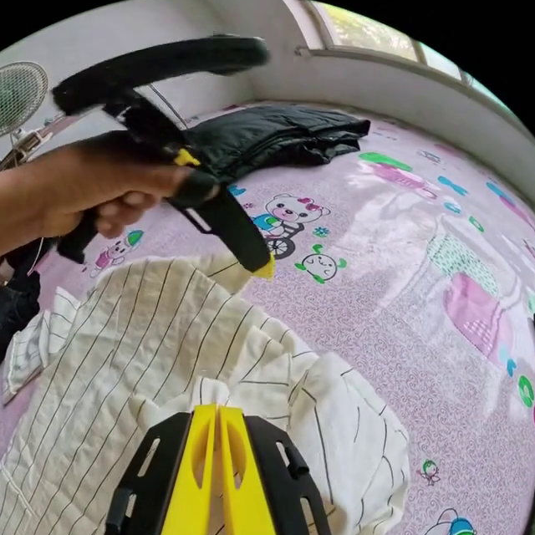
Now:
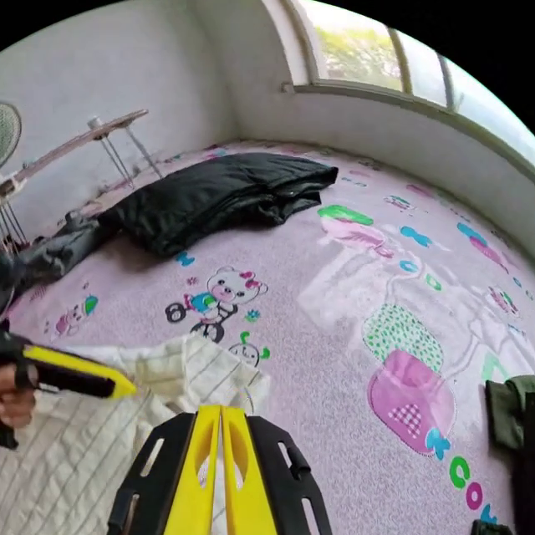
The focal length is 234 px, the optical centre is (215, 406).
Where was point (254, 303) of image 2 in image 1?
[320, 222]
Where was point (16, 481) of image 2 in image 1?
[56, 421]
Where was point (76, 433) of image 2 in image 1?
[135, 351]
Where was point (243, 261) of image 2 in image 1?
[298, 190]
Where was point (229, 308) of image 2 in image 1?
[294, 226]
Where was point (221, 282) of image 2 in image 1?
[280, 205]
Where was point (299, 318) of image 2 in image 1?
[367, 237]
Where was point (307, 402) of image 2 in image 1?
[393, 307]
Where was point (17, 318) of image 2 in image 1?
[47, 270]
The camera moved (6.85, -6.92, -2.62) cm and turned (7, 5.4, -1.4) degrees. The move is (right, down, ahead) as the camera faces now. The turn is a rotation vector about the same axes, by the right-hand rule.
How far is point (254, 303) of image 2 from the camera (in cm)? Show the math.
Match in image 1: (320, 222)
Lens distortion: too large to triangulate
Depth ≈ 30.9 cm
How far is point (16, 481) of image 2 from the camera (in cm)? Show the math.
Match in image 1: (56, 421)
Lens distortion: too large to triangulate
Depth ≈ 26.5 cm
